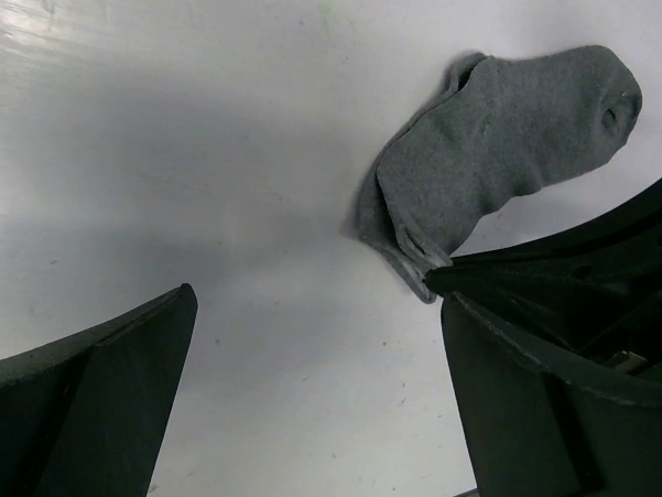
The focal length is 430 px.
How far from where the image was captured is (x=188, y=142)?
0.181 meters

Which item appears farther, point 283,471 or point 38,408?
point 283,471

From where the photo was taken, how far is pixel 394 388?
297 millimetres

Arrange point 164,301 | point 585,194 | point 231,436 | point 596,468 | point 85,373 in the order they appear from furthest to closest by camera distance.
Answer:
1. point 585,194
2. point 231,436
3. point 164,301
4. point 85,373
5. point 596,468

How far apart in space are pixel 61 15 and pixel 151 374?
12.6cm

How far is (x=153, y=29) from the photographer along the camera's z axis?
0.162 meters

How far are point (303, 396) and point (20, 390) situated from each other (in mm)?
204

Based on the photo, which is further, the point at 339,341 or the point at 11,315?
the point at 339,341

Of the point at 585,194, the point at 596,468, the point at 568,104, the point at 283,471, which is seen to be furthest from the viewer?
the point at 585,194

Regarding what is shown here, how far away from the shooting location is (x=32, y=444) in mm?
71

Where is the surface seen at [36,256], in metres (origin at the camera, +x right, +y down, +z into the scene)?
(-0.114, 0.003, 0.166)

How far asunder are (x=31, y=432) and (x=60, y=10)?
14.2cm

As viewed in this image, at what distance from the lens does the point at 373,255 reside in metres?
0.250

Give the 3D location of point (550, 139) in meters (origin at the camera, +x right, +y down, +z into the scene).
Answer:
(0.153, -0.076, 0.298)

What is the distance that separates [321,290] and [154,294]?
0.087m

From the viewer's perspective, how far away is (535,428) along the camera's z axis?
79 mm

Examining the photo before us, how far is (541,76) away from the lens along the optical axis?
0.274 meters

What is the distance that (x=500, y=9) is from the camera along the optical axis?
0.242 metres

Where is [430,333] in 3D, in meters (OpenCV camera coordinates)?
(0.069, 0.059, 0.299)

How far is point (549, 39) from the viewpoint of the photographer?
26.8cm

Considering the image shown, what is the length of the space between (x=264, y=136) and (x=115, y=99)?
62 millimetres

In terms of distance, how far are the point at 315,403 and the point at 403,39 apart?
0.697 feet

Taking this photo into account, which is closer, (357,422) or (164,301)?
(164,301)
